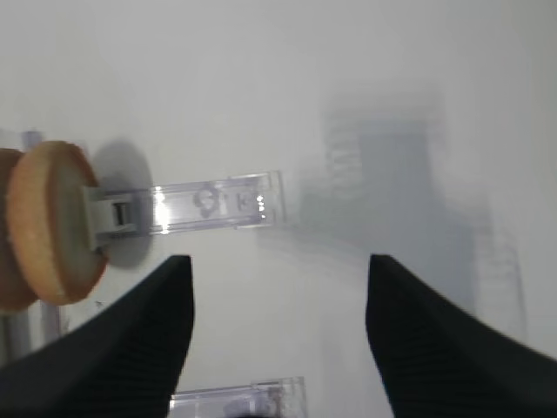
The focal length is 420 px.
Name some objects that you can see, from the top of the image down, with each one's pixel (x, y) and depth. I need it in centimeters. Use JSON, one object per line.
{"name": "clear plastic strip", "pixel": [251, 200], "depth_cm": 30.3}
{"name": "white plastic clip", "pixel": [105, 216], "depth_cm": 26.2}
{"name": "clear plastic strip", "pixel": [284, 398], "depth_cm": 30.7}

